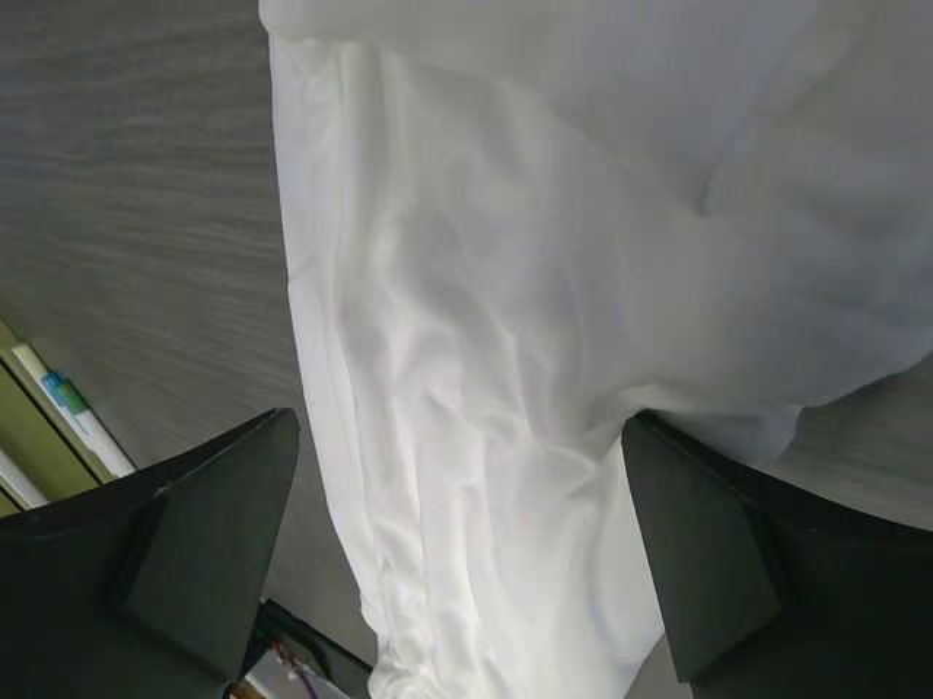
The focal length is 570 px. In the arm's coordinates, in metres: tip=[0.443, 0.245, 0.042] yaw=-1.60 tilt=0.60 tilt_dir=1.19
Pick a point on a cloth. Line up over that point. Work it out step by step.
Cloth: pixel (569, 217)
Where the gripper would land: (486, 387)
Offset right in the picture ≈ 0.015 m
Offset up in the picture ≈ 0.053 m
Picture right, in the arm's axes = (cos(yaw), sin(yaw)) = (cos(-1.60), sin(-1.60)) = (-0.029, -1.000)
Picture up, in the arm's axes = (-sin(yaw), cos(yaw)) = (1.000, -0.029)
Move = offset right × picture right + offset up × picture up = 0.015 × (-0.029, -1.000) + 0.053 × (1.000, -0.029) = (0.053, -0.017) m
Target = tip + move = (0.443, 0.245) + (0.053, -0.017) = (0.496, 0.228) m
Distance to move = √(0.053² + (-0.017)²) = 0.056 m
Lined up before the move (within 0.02 m)? 0.056 ≥ 0.02, so no
